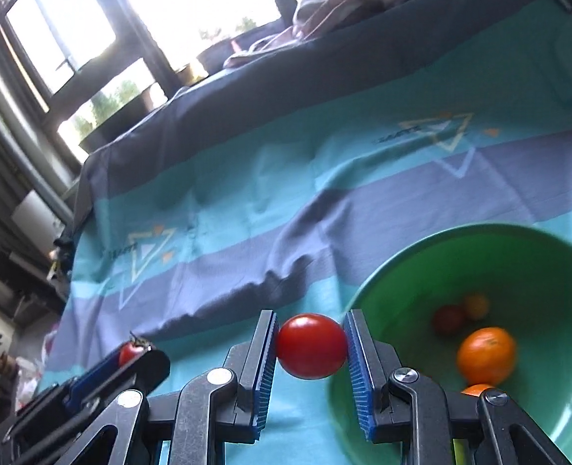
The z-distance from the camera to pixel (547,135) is 329 mm.
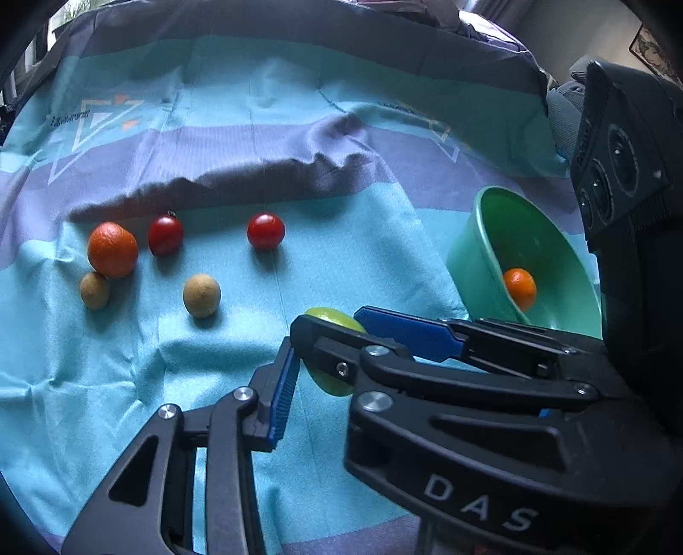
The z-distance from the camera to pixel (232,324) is 156 mm.
